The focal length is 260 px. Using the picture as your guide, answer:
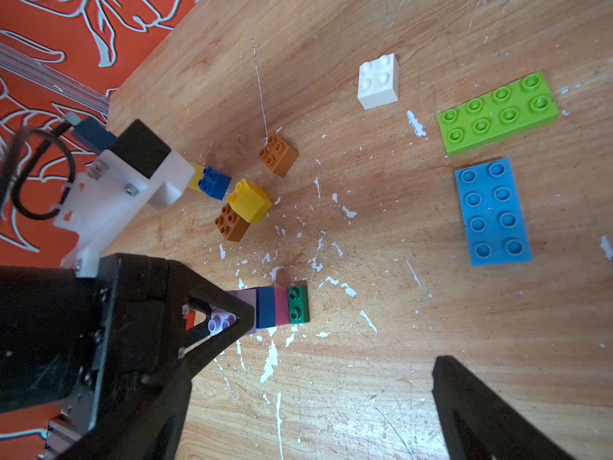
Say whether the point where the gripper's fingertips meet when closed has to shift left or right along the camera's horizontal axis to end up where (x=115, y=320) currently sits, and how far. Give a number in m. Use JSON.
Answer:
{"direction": "left", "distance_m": 0.089}

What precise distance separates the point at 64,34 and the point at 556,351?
94.3 cm

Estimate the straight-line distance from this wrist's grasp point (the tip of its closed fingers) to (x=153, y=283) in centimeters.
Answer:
9.8

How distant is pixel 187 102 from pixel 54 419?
0.638m

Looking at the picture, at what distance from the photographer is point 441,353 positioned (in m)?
0.180

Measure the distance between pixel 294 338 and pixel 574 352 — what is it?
19.6 centimetres

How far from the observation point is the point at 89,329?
0.126 metres

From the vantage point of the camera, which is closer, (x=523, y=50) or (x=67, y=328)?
(x=67, y=328)

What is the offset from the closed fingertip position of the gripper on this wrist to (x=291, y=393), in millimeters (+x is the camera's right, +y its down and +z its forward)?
(-15, 92, 144)

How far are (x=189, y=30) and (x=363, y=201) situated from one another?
52.8 centimetres

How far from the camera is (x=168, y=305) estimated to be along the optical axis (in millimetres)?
145

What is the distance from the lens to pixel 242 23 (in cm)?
40.1

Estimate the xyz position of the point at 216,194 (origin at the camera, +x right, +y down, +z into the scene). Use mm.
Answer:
(-118, -44, 339)

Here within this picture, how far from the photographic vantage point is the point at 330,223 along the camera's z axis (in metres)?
0.248

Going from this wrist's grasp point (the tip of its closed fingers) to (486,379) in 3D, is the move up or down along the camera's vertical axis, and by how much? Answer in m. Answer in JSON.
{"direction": "down", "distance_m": 0.040}

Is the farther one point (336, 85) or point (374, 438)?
point (336, 85)

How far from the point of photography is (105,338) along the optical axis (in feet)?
0.381

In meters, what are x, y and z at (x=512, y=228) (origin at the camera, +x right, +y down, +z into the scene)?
(0.130, -0.001, 0.161)

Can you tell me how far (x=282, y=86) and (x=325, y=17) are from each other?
87 millimetres

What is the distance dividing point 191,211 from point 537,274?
39.3 centimetres

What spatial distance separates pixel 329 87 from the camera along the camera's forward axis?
27.8 cm

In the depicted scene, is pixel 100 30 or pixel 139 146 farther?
pixel 100 30

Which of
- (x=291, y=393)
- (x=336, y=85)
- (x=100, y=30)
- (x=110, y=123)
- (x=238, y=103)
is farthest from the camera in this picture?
(x=110, y=123)

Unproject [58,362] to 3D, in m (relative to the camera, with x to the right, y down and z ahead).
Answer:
(-0.110, 0.055, 0.117)

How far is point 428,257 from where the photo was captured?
0.195 m

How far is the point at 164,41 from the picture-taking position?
572mm

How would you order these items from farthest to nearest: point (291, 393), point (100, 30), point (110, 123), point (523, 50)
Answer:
point (110, 123) > point (100, 30) > point (291, 393) > point (523, 50)
